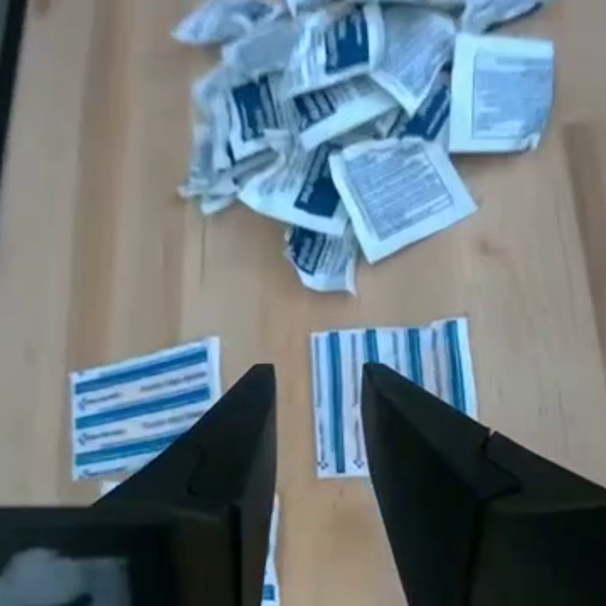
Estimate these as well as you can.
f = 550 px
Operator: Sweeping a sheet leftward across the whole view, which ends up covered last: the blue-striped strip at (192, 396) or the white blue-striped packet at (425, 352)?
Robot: The blue-striped strip.
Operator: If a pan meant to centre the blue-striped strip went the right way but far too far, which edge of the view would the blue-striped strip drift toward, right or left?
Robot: Right.
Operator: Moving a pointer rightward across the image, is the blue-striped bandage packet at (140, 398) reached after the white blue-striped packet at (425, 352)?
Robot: No.
